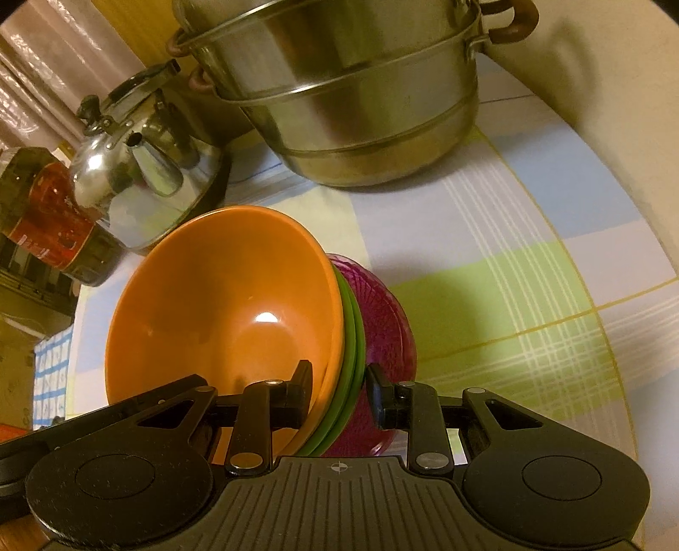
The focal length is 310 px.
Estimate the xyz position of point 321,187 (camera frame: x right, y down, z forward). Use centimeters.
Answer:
(-1.9, -12.2, 35.2)

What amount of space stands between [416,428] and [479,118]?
0.38 metres

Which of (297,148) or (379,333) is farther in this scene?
(297,148)

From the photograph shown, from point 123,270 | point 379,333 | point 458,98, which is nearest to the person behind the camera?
point 379,333

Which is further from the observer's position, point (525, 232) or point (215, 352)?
point (525, 232)

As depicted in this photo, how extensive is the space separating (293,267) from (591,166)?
0.33 metres

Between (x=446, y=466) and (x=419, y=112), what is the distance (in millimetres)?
262

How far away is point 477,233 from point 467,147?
11.8 cm

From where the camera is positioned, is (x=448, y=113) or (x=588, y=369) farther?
(x=448, y=113)

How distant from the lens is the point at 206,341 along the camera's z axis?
191 mm

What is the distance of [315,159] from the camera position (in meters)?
0.28

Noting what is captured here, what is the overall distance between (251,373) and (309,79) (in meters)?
0.21

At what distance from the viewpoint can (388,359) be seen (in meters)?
0.20

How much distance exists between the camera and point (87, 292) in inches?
18.62

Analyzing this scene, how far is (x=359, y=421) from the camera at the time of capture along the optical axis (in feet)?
0.58

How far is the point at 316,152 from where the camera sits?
0.28 meters

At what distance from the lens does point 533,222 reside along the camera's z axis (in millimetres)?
247

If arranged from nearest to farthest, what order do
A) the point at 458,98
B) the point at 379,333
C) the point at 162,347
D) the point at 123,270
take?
1. the point at 162,347
2. the point at 379,333
3. the point at 458,98
4. the point at 123,270

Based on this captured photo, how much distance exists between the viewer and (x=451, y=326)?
0.790ft

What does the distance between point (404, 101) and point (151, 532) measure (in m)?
0.28

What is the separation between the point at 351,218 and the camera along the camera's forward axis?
319mm

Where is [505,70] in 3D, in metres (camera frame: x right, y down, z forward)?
(0.251, -0.337, 0.339)

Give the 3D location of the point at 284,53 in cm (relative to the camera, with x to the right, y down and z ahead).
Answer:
(-3.9, -17.9, 18.5)
